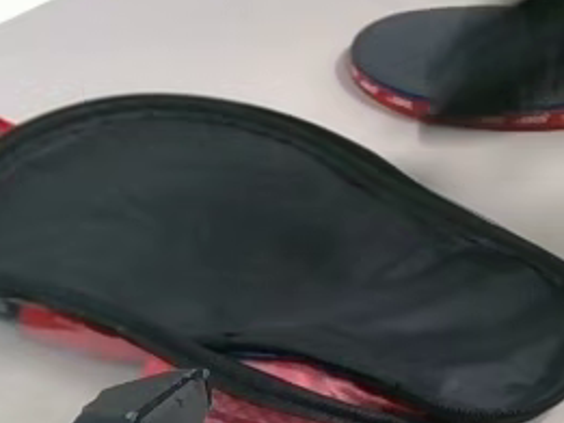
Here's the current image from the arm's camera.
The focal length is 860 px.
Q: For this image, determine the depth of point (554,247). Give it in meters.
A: It's roughly 0.376 m from the lens.
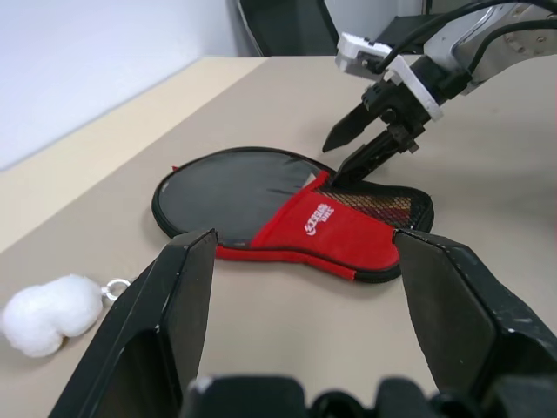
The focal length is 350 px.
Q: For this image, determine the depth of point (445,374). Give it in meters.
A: It's roughly 0.072 m from the lens.
